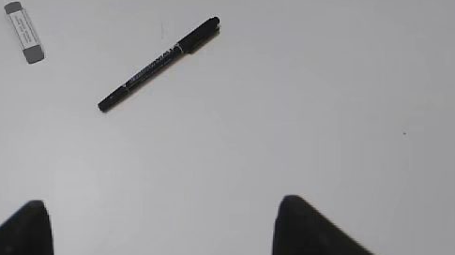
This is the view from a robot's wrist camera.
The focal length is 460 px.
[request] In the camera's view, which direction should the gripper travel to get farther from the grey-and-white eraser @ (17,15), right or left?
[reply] right
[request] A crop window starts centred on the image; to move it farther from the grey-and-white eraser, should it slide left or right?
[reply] right
